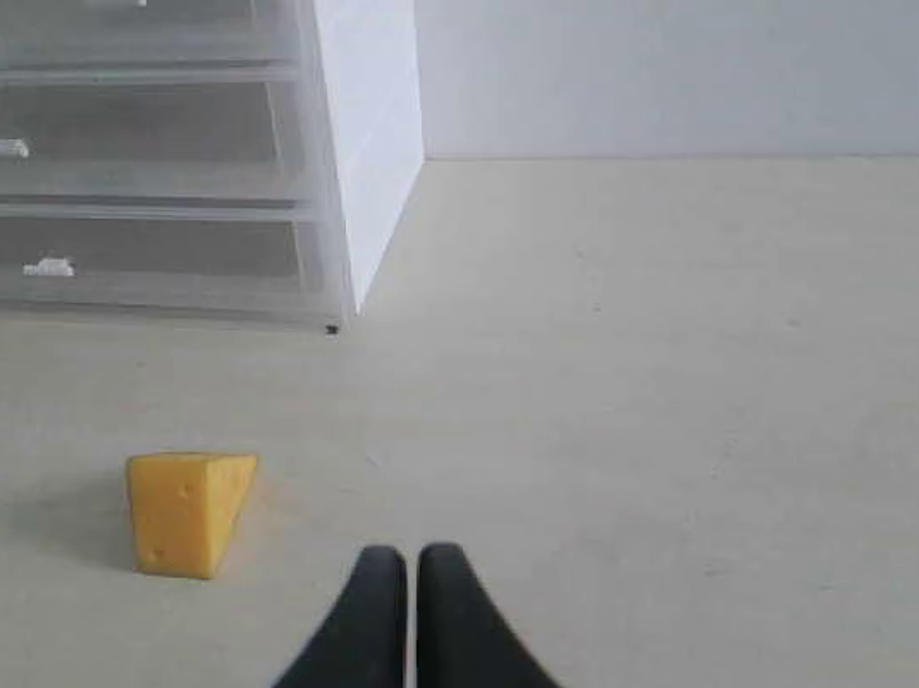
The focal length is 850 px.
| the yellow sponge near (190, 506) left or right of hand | Left. |
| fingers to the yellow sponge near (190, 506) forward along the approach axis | 19.8 cm. |
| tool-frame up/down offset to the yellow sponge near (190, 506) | Down 9.4 cm. |
